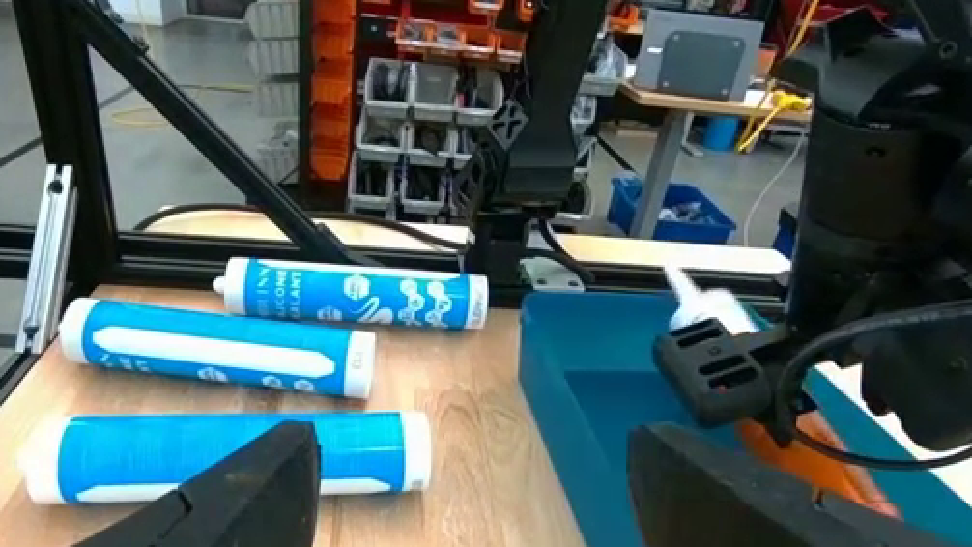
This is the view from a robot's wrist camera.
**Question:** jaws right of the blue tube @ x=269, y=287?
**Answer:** Yes.

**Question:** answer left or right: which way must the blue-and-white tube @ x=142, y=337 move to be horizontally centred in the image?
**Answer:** Right.

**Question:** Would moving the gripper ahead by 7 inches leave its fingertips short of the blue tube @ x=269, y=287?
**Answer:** Yes.

